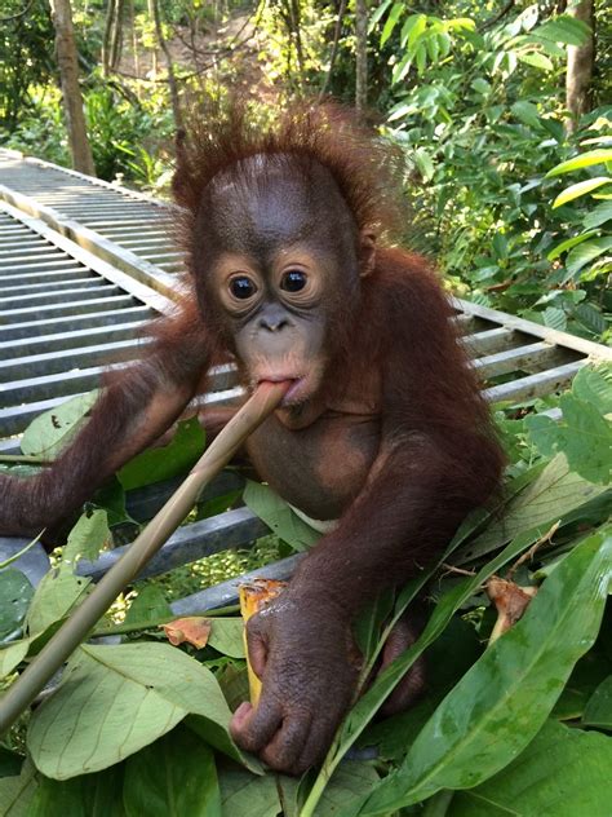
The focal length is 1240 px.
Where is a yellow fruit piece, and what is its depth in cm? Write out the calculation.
Pixel: (249, 609)
Endpoints: (251, 702), (258, 579)
Apparent size = √((258 - 251)² + (702 - 579)²) = 123 px
True size ≈ 7.9 cm
Depth = focal length × true size / apparent size = 1240 × 7.9 / 123 = 79.6 cm
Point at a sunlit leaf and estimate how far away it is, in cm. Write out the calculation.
Pixel: (123, 707)
Endpoints: (27, 736), (216, 681)
Apparent size = √((216 - 27)² + (736 - 681)²) = 197 px
True size ≈ 11.0 cm
Depth = focal length × true size / apparent size = 1240 × 11.0 / 197 = 69.2 cm
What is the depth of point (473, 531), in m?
0.82
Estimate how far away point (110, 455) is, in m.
0.93
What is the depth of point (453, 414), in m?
0.83
